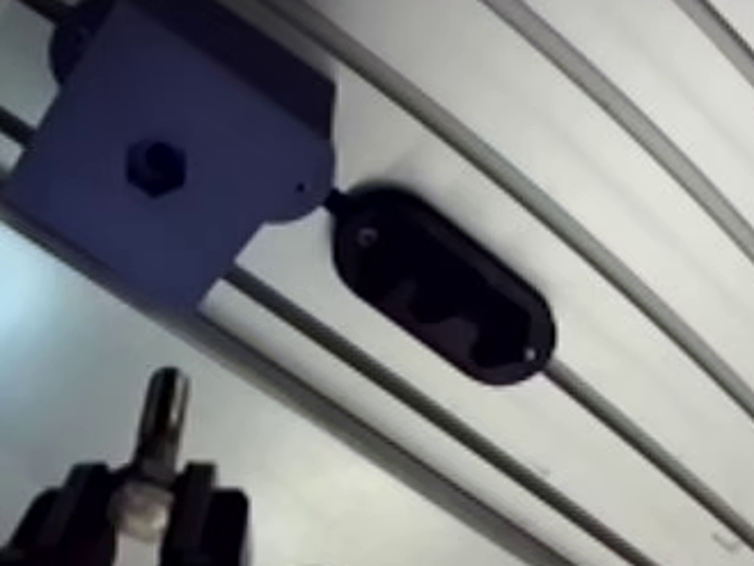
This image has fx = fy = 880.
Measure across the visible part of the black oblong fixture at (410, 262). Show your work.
True size ≈ 10.8 cm
Endpoints: (331, 204), (547, 362)
Apparent size = √((547 − 331)² + (362 − 204)²) = 268 px
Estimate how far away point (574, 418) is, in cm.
37.9
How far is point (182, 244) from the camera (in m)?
0.269
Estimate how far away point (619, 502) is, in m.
0.405
